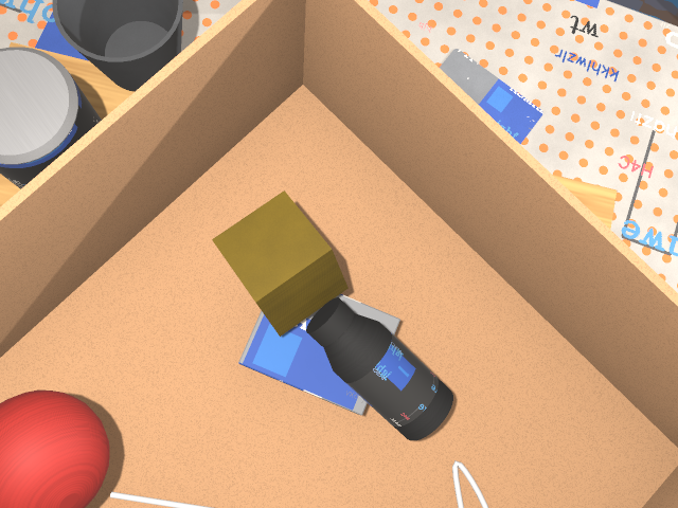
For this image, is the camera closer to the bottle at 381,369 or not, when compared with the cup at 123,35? yes
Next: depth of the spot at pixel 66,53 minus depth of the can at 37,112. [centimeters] ~12.4cm
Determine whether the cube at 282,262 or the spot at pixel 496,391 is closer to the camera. the cube at 282,262
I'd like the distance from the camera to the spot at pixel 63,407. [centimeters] ~42.7cm
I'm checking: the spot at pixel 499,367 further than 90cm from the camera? no
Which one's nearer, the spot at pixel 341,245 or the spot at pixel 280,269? the spot at pixel 280,269
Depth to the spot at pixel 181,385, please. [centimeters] ~51.4cm
